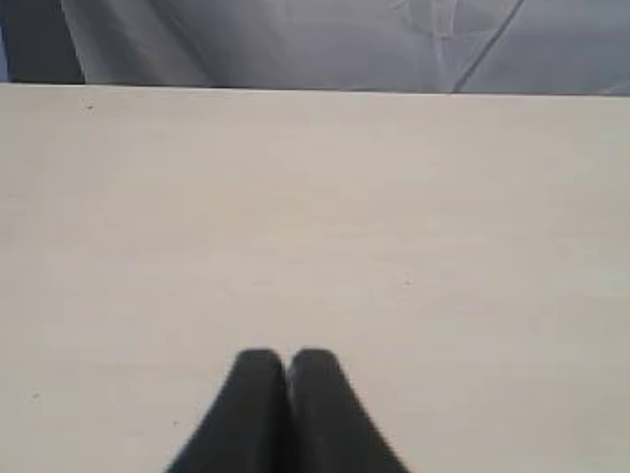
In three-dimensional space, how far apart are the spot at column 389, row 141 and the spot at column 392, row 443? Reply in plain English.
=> A straight line from the spot at column 389, row 141 to the spot at column 392, row 443 would be 11.4 in long.
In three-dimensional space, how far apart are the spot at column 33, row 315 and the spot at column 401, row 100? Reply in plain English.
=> A straight line from the spot at column 33, row 315 to the spot at column 401, row 100 would be 13.8 in long.
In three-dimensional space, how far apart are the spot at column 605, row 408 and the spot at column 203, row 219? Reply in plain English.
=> A straight line from the spot at column 605, row 408 to the spot at column 203, row 219 would be 9.6 in long.
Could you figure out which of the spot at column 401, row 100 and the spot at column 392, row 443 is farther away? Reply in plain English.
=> For the spot at column 401, row 100 versus the spot at column 392, row 443, the deeper object is the spot at column 401, row 100.
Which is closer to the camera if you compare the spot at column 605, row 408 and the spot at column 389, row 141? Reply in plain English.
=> Out of the spot at column 605, row 408 and the spot at column 389, row 141, closest to the camera is the spot at column 605, row 408.
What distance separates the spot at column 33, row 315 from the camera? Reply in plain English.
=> The depth of the spot at column 33, row 315 is 17.4 in.
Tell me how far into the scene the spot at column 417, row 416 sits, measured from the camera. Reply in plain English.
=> The distance from the camera to the spot at column 417, row 416 is 15.3 in.
